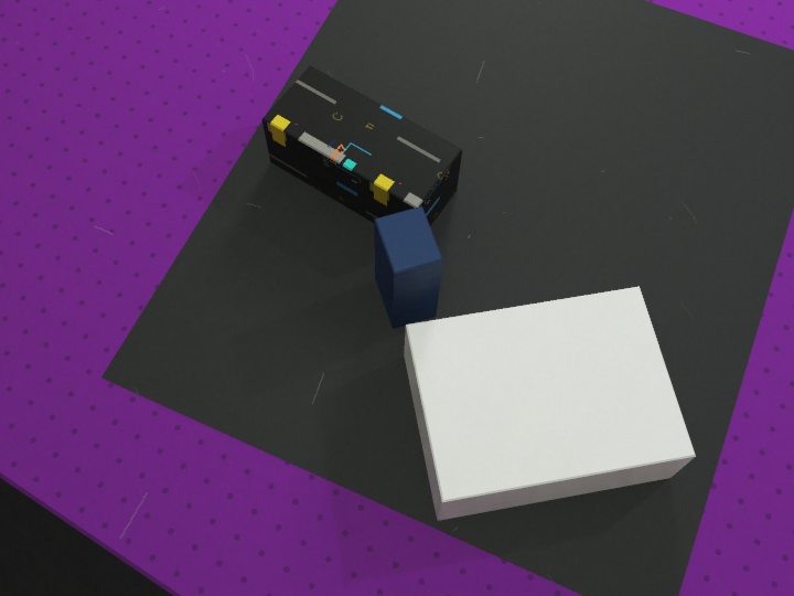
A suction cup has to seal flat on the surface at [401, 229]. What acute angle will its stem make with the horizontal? 90°.
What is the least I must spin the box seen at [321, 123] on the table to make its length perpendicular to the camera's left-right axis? 58°.
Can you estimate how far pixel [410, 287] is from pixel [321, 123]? 11 centimeters.
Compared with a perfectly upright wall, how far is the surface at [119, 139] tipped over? 90°.
